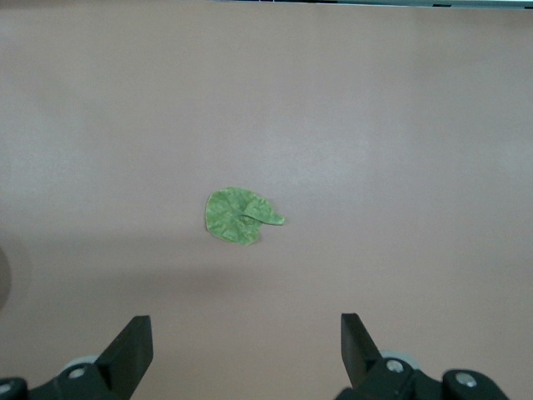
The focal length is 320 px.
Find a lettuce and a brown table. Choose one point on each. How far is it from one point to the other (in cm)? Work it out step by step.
Lettuce: at (237, 217), depth: about 60.5 cm
Brown table: at (400, 125), depth: about 61.5 cm
Difference in the image plane: about 35.6 cm
Depth difference = 61.5 - 60.5 = 1.0 cm
Distance = sqrt(difference in the image plane^2 + depth difference^2) = sqrt(35.6^2 + 1.0^2) = 35.6 cm
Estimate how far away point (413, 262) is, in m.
0.62
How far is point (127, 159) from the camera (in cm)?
59.8
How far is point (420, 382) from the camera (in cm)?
10.0
